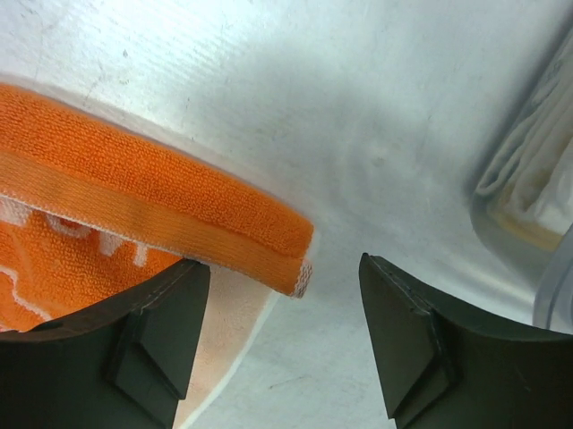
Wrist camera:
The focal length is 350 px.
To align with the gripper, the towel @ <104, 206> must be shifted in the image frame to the right.
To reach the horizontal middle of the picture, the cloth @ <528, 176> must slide left.
